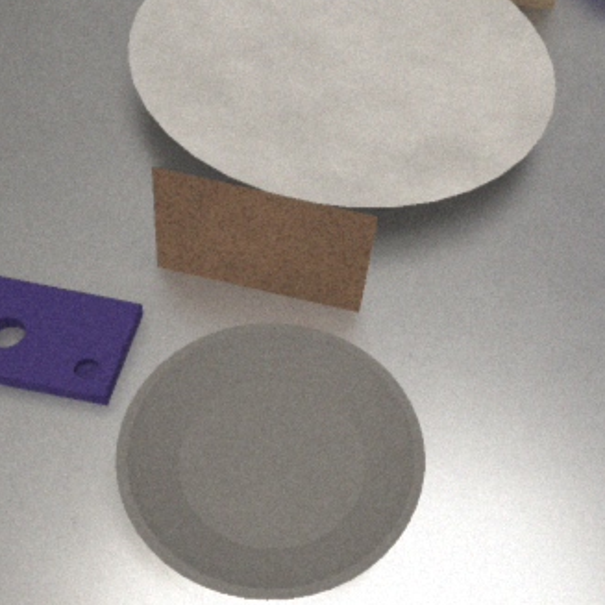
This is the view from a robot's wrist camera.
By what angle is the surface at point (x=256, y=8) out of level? 17 deg.
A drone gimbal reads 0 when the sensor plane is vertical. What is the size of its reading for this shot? 53 deg.
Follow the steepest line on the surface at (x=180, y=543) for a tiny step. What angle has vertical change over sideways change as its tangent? 31 deg.
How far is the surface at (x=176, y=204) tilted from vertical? 11 deg.
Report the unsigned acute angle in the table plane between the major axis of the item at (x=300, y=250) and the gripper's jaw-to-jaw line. 11 deg.
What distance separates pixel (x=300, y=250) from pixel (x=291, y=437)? 0.09 metres.
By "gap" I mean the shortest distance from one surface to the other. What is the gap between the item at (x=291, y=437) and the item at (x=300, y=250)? 0.03 metres.
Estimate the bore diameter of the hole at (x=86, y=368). 0.01 metres.
